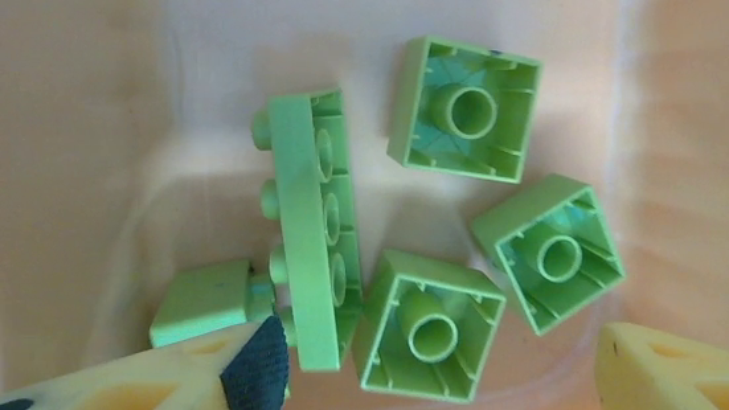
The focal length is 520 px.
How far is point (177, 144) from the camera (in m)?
0.13
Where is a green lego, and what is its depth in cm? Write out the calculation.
Location: (466, 97)
Endpoints: (453, 172), (475, 47)
Size in pixels = sqrt((475 - 453)^2 + (172 - 47)^2) = 127 px
Physical size: about 3.1 cm
Distance from the camera = focal length * physical size / size in pixels = 520 * 3.1 / 127 = 12.7 cm
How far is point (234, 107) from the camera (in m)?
0.13
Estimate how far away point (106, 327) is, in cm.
11.1
